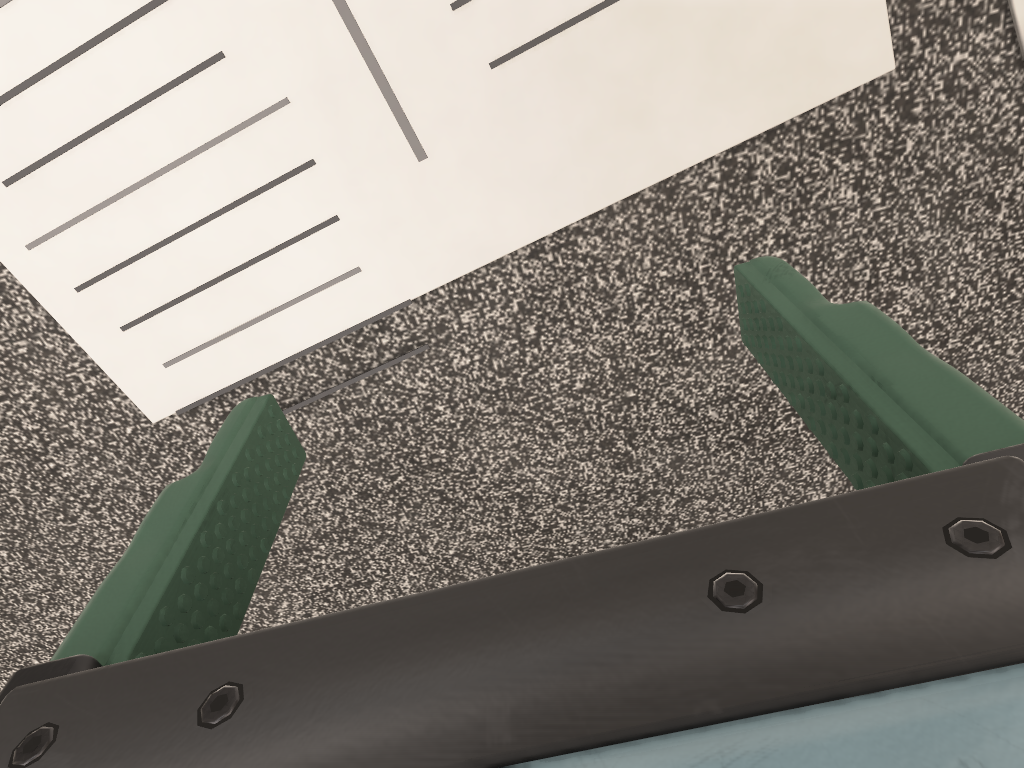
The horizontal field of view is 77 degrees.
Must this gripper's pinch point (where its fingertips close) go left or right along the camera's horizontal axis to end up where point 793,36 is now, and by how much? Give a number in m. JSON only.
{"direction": "right", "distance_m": 0.107}

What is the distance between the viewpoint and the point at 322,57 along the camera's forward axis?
23.6cm

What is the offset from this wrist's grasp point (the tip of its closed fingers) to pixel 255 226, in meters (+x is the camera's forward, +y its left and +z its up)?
(0.114, 0.105, 0.061)

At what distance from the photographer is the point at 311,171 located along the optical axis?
256 millimetres

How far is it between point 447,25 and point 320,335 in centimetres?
13.9

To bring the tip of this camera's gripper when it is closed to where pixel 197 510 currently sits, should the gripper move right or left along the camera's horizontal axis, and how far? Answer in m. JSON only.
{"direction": "left", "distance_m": 0.057}

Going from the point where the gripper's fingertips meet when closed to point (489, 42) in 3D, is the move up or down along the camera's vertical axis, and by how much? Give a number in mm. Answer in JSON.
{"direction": "up", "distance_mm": 122}

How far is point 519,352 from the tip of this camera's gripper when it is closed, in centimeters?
15.3

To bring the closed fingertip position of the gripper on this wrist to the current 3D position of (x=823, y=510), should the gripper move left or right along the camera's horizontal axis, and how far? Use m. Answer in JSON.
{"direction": "right", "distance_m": 0.032}

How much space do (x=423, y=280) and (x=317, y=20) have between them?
4.11 inches

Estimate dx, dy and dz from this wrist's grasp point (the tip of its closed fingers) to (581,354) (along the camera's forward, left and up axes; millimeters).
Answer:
(155, -35, 10)

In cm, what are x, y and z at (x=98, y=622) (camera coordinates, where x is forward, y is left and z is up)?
(9.8, 6.3, -3.7)

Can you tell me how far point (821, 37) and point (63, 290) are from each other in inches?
12.80

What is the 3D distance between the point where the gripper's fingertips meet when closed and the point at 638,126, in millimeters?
149

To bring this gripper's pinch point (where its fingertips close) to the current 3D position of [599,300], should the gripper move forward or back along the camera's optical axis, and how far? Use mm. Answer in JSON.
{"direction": "forward", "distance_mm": 141}

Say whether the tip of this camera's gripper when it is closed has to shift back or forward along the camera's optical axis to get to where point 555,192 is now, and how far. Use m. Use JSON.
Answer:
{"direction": "forward", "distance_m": 0.112}

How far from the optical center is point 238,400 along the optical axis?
0.31 meters

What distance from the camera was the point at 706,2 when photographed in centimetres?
23.3

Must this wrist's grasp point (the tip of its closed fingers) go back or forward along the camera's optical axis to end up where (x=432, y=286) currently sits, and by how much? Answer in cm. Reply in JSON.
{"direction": "forward", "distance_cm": 13.1}

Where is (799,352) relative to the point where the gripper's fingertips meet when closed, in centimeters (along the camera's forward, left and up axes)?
(-3.8, -5.3, 0.1)
